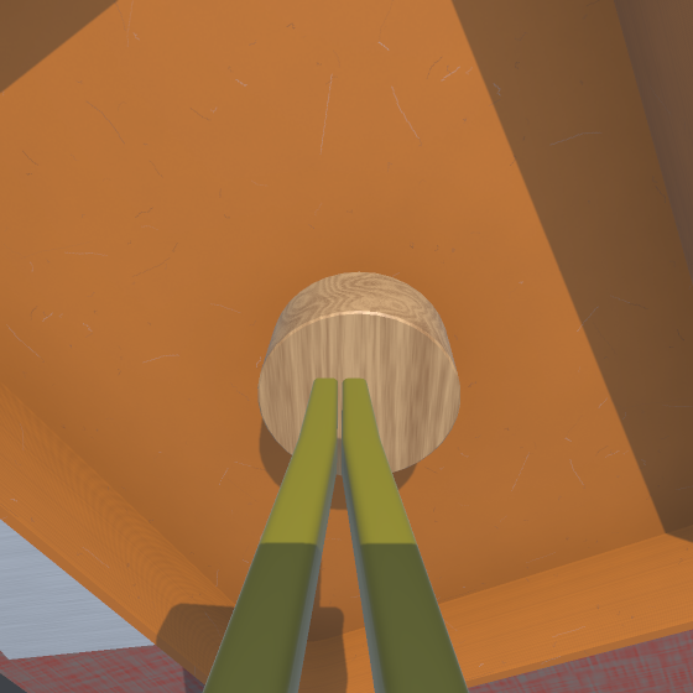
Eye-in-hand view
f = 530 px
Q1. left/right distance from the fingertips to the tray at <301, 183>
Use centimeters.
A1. Left 1.1 cm.

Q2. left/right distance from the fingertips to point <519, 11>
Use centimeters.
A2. Right 4.3 cm.

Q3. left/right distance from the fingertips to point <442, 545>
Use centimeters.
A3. Right 4.2 cm.

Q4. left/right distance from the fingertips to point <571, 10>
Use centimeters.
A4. Right 5.6 cm.

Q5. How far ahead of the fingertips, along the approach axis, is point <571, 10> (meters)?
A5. Roughly 0.048 m.

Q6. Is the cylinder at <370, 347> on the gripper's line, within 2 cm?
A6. Yes.

